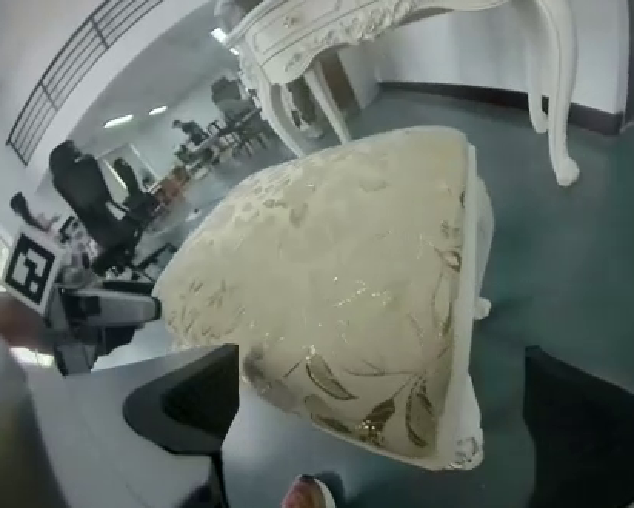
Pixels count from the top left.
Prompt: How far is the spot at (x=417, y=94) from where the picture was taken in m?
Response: roughly 1.53 m

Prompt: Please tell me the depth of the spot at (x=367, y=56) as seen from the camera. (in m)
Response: roughly 1.87 m

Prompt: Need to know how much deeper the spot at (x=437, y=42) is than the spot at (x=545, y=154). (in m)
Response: roughly 0.46 m

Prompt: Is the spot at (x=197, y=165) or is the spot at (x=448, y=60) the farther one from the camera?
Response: the spot at (x=197, y=165)

